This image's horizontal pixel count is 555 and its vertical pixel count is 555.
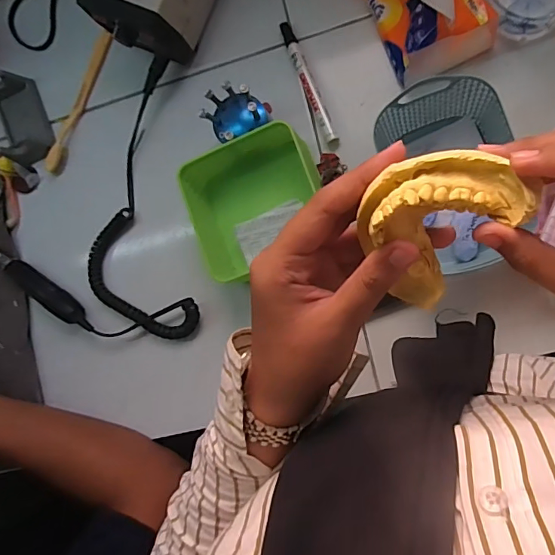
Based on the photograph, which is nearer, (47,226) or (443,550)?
(443,550)

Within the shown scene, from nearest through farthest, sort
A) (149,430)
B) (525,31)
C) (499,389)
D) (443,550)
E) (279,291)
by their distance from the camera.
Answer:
(443,550), (279,291), (499,389), (525,31), (149,430)

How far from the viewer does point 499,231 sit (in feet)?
0.60

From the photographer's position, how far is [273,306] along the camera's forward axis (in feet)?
0.71

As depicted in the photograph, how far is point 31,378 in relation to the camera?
615 mm

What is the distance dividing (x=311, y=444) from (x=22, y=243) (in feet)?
1.67

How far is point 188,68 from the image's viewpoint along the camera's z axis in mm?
559

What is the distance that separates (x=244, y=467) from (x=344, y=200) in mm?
158

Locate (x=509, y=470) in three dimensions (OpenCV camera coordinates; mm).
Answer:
(97, 80, 178)

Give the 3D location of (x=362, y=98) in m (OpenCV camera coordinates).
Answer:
(0.097, -0.198, 0.498)

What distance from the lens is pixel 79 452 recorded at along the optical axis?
0.54 m

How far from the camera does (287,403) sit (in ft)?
0.77

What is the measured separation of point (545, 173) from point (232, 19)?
0.48 metres

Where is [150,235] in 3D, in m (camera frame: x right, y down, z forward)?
(-0.142, -0.049, 0.570)

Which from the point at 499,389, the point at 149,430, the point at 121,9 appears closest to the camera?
the point at 499,389

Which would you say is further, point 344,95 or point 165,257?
point 165,257

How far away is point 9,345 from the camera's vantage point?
62.0 centimetres

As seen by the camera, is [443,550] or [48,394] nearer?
[443,550]

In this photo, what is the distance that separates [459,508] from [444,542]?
14 millimetres

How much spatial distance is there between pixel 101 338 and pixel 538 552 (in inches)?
20.80

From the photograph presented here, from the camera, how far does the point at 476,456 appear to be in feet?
0.61

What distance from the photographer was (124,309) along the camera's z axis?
1.865 feet

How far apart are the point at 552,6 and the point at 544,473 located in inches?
17.97
